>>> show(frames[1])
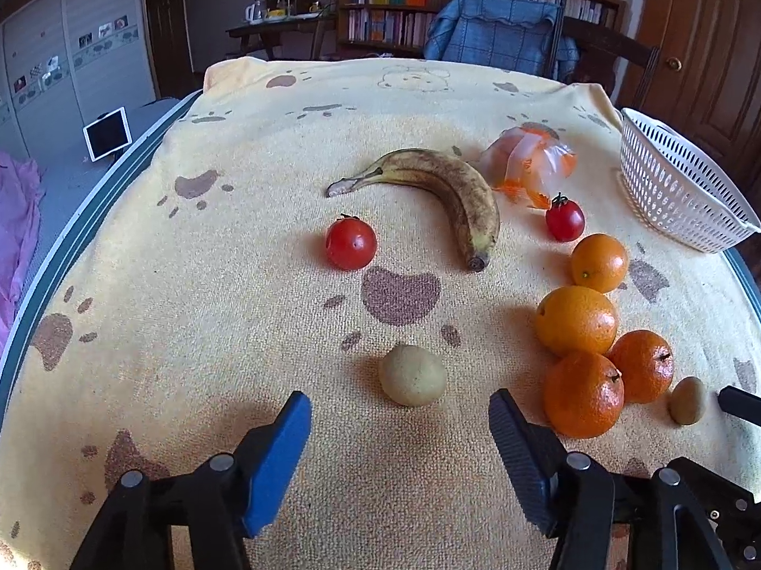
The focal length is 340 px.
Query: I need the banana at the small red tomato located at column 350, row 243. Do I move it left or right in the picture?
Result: left
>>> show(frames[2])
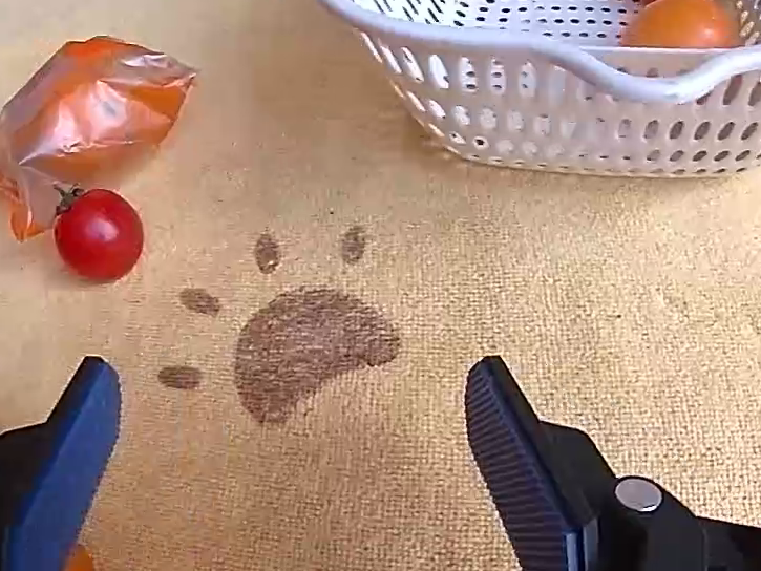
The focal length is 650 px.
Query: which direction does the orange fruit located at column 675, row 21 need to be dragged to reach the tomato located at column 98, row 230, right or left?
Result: left
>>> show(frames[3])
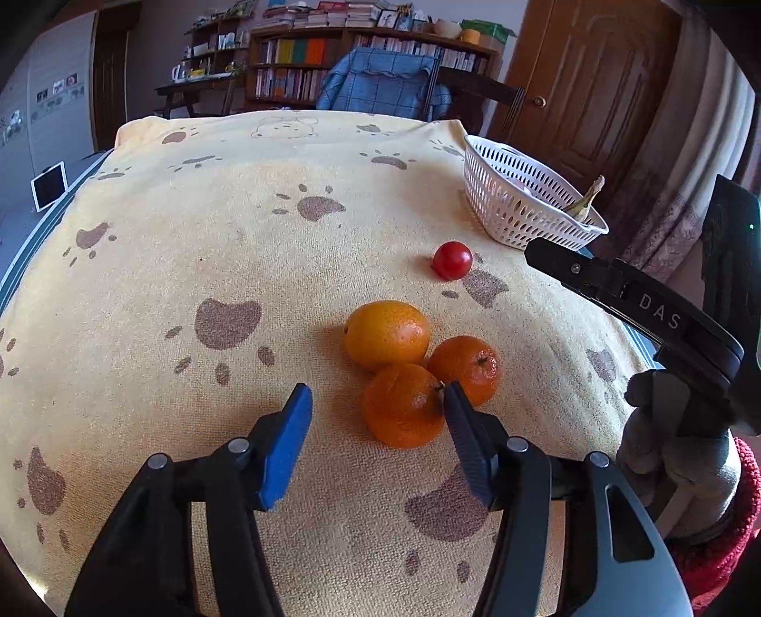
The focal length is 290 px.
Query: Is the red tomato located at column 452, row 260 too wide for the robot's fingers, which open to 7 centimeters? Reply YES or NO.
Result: NO
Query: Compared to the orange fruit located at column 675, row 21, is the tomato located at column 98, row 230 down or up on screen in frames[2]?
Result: down
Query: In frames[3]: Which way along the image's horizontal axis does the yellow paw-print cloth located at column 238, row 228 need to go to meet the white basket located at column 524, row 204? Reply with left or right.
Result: right
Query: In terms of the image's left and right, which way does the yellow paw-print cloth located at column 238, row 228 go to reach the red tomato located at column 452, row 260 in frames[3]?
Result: right
